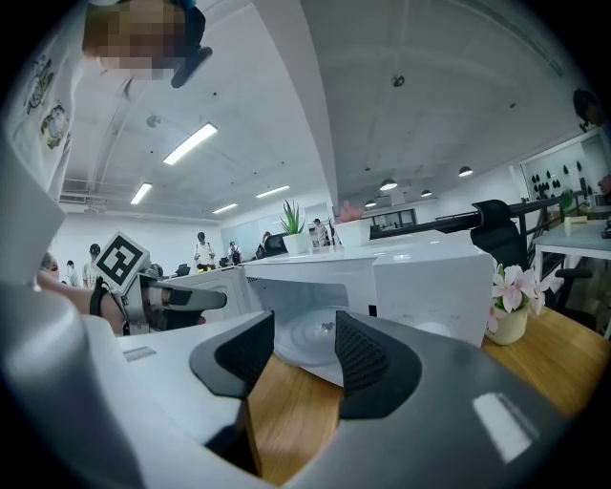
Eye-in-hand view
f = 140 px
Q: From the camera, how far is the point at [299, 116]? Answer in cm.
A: 233.0 centimetres.
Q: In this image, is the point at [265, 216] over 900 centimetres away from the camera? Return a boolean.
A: False
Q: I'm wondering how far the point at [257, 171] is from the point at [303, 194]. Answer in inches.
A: 73.7 inches.
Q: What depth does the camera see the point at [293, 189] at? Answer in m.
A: 5.081 metres.
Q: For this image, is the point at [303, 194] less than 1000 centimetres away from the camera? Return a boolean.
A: True
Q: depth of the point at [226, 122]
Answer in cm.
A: 207.1 centimetres.
